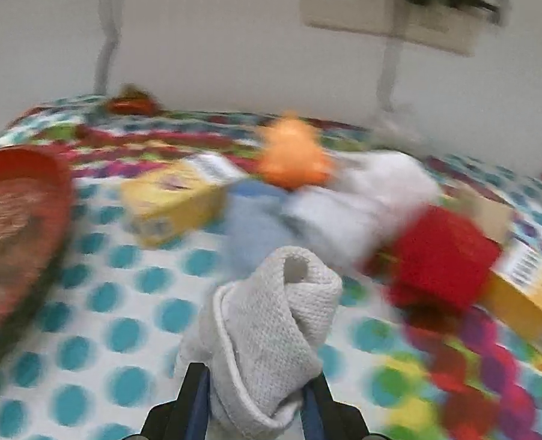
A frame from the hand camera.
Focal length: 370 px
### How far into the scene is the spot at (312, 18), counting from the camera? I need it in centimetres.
34.4 cm

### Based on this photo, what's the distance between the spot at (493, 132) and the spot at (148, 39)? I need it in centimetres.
41.2 cm

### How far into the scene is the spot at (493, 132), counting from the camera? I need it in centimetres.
35.0 cm

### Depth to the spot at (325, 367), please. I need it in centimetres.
17.9 cm

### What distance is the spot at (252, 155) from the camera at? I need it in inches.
13.8 in

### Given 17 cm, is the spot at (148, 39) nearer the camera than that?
No

